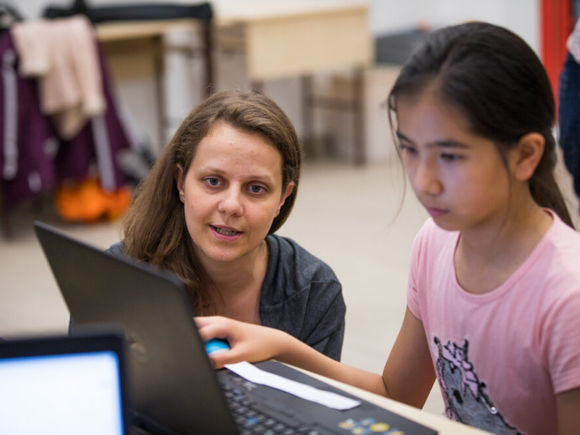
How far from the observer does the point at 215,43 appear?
4.72m

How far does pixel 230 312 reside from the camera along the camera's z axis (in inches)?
53.8

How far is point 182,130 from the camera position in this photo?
135 centimetres

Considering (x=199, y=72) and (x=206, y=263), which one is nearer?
(x=206, y=263)

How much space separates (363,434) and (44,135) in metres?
3.13

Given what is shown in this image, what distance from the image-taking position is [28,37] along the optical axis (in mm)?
3583

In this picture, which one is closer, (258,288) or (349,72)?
(258,288)

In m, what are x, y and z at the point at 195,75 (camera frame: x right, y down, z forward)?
(-0.57, -0.85, 4.95)

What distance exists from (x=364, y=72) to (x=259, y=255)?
3.72 meters

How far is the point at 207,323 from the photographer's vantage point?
3.19ft

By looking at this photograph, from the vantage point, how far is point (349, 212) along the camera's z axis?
4019 millimetres

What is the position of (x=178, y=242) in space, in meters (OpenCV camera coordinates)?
(-0.18, 0.04, 1.34)

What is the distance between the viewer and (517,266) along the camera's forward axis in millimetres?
987

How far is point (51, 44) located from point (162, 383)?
3.05 metres

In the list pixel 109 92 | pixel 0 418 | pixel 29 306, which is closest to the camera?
pixel 0 418

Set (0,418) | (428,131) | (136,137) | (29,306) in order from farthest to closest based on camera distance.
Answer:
(136,137) → (29,306) → (428,131) → (0,418)

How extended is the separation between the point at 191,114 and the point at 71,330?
0.44 metres

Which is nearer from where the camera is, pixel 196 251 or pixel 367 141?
pixel 196 251

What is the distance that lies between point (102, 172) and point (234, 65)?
4.54ft

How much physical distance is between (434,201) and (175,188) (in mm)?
575

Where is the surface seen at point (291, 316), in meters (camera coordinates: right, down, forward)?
(0.00, 0.16, 1.35)

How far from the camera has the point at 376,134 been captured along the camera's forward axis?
5.04 meters

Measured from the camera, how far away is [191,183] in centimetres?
128
